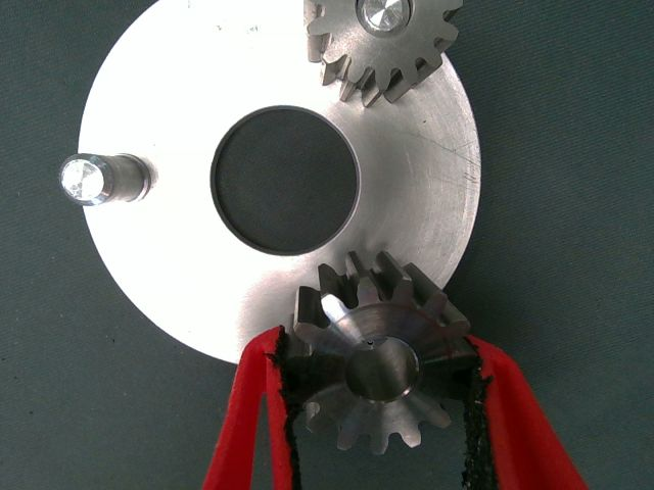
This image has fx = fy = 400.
Could you check if the point at (129,268) is closer to the camera than 300 mm? Answer yes or no.
Answer:
Yes.
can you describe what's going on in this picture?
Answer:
a gripper with red fingers is holding a small metal gear over the edge of a round metal plate with a big hole in the middle. another gear sits on the plate near the top, and a bare metal pin sticks up on the left. it's all resting on a dark surface.
Estimate the camera's range to the machined steel disc located at (184,276). In millimeters, please. Just the number.
Answer:
135
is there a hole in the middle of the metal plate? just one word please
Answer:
yes
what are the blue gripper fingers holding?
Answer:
the fingers are red, holding a metal gear
When you look at this photo, can you tell me which of the two, the point at (198,164) or the small toothed steel gear located at (378,357), is positioned farther away from the camera that took it?
Answer:
point at (198,164)
At what distance from the camera does the flat shiny metal disc located at (153,265) appear (millimeters)? Just the number.
Answer:
134
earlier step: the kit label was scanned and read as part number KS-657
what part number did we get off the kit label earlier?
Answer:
the part number on the kit label was KS-657.
